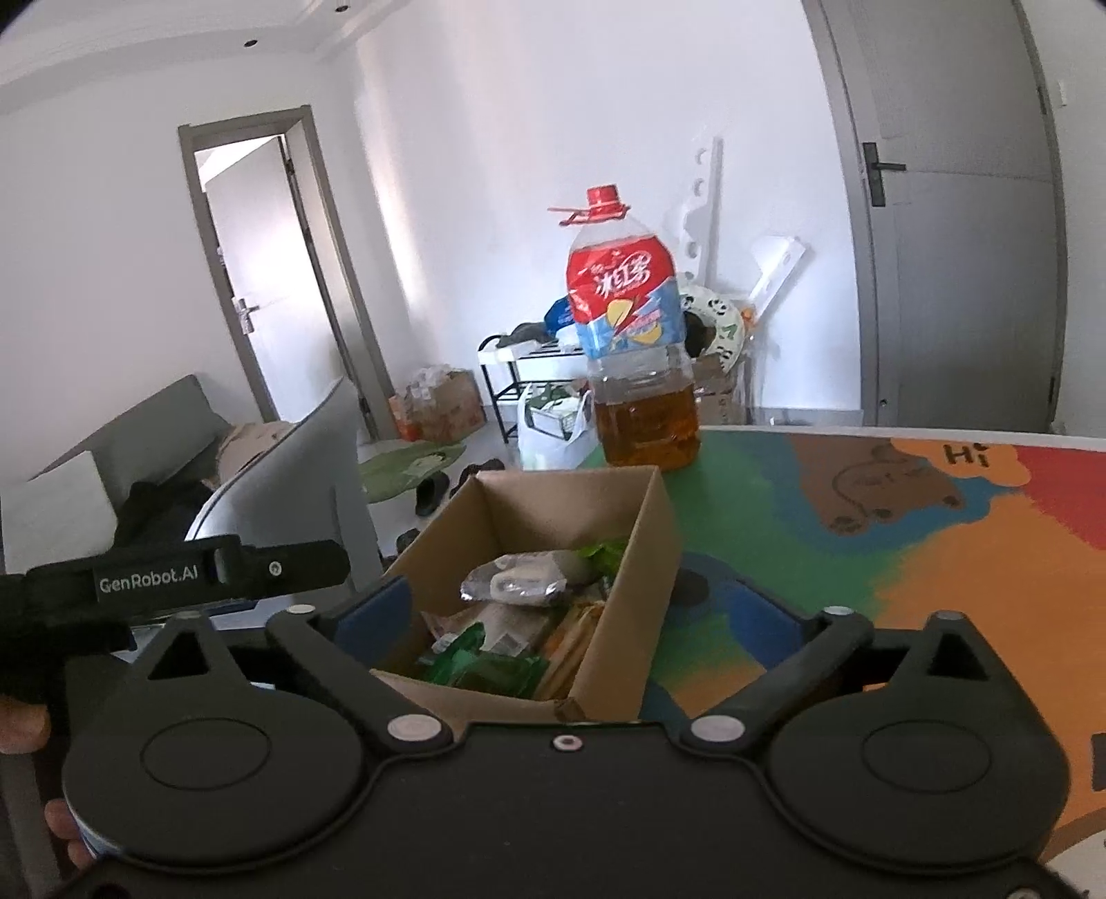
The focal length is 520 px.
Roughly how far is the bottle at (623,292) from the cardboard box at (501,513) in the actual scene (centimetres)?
22.8 cm
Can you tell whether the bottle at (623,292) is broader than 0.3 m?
No
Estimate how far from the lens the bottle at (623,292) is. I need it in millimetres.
459 mm
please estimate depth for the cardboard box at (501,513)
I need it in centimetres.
41.5 cm
